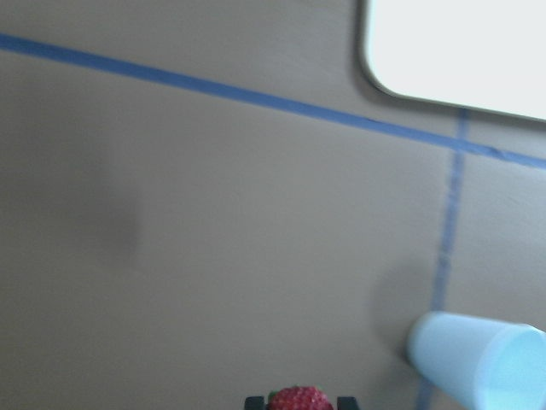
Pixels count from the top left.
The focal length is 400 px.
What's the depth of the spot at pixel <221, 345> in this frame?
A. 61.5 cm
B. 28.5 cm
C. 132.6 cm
B.
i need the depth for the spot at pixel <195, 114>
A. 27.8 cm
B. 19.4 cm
A.
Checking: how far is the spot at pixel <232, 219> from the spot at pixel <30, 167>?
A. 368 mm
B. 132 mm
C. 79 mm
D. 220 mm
B.
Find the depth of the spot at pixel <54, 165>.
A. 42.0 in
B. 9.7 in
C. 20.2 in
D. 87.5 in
B.
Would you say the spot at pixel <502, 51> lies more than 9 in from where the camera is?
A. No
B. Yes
B.
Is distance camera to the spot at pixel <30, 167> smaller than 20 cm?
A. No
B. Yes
A.
